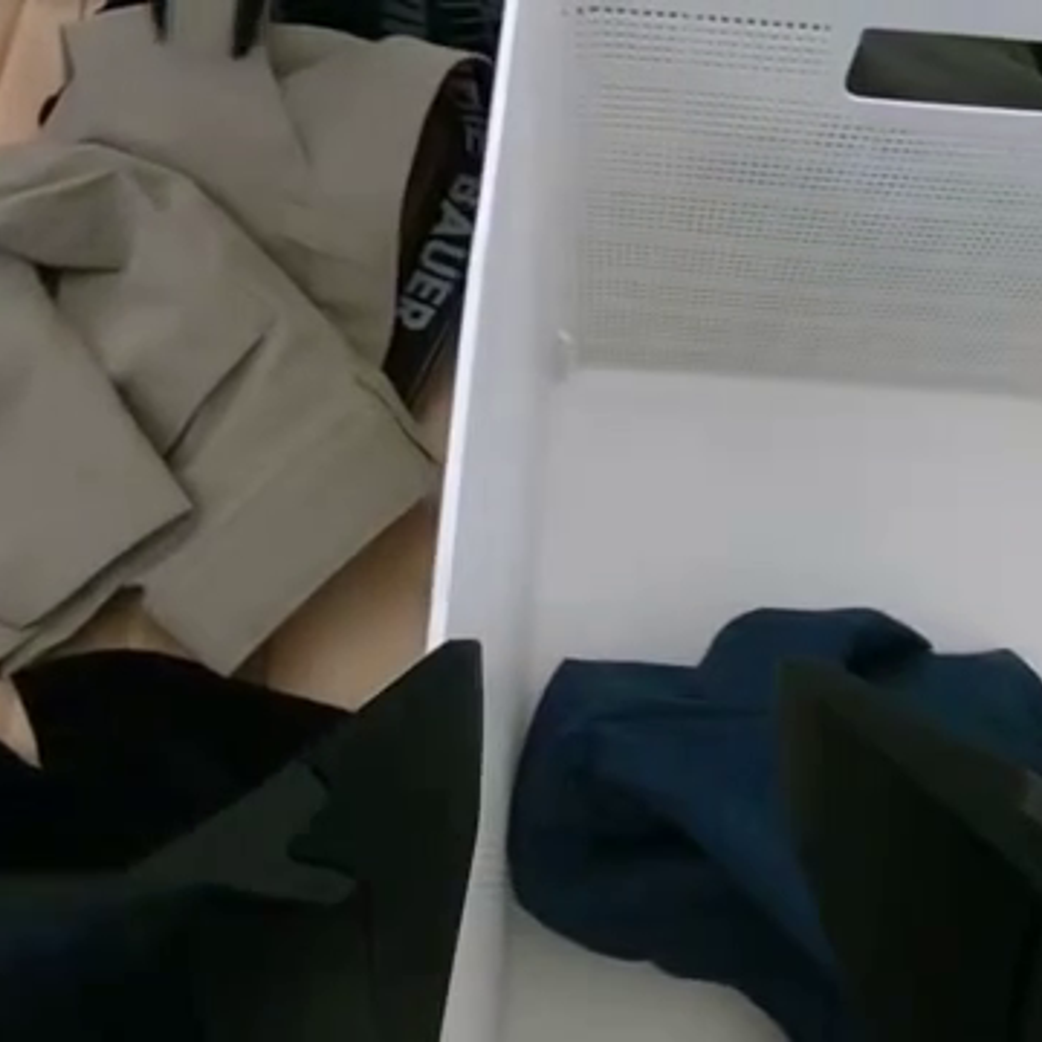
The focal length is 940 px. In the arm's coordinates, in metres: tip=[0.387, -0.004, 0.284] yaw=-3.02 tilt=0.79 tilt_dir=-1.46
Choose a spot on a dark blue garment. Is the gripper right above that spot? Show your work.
Dark blue garment: at (652, 858)
Where the gripper would land: (567, 865)
Error right in the picture ≈ 0.028 m
Error up in the picture ≈ 0.002 m
Picture right, in the arm's axes = (cos(yaw), sin(yaw)) = (cos(-3.02), sin(-3.02)) = (-0.993, -0.121)
Picture up, in the arm's axes = (-sin(yaw), cos(yaw)) = (0.121, -0.993)
Move = error right * picture right + error up * picture up = 0.028 * (-0.993, -0.121) + 0.002 * (0.121, -0.993) = (-0.028, -0.005) m
New position = tip + move = (0.387, -0.004) + (-0.028, -0.005) = (0.359, -0.009) m
Length of the move = sqrt((-0.028)^2 + (-0.005)^2) = 0.028 m
Lined up (within 0.02 m)? 0.028 >= 0.02, so no
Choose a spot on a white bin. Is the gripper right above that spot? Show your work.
White bin: at (1000, 374)
Where the gripper would land: (567, 865)
Error right in the picture ≈ 0.201 m
Error up in the picture ≈ 0.214 m
Picture right, in the arm's axes = (cos(yaw), sin(yaw)) = (cos(-3.02), sin(-3.02)) = (-0.993, -0.121)
Picture up, in the arm's axes = (-sin(yaw), cos(yaw)) = (0.121, -0.993)
Move = error right * picture right + error up * picture up = 0.201 * (-0.993, -0.121) + 0.214 * (0.121, -0.993) = (-0.174, -0.237) m
New position = tip + move = (0.387, -0.004) + (-0.174, -0.237) = (0.213, -0.241) m
Length of the move = sqrt((-0.174)^2 + (-0.237)^2) = 0.294 m
Lined up (within 0.02 m)? 0.294 >= 0.02, so no
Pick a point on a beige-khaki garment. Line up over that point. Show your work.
Beige-khaki garment: at (120, 424)
Where the gripper would land: (567, 865)
Error right in the picture ≈ -0.177 m
Error up in the picture ≈ 0.164 m
Picture right, in the arm's axes = (cos(yaw), sin(yaw)) = (cos(-3.02), sin(-3.02)) = (-0.993, -0.121)
Picture up, in the arm's axes = (-sin(yaw), cos(yaw)) = (0.121, -0.993)
Move = error right * picture right + error up * picture up = -0.177 * (-0.993, -0.121) + 0.164 * (0.121, -0.993) = (0.196, -0.141) m
New position = tip + move = (0.387, -0.004) + (0.196, -0.141) = (0.583, -0.145) m
Length of the move = sqrt(0.196^2 + (-0.141)^2) = 0.241 m
Already lined up (within 0.02 m)? 0.241 >= 0.02, so no
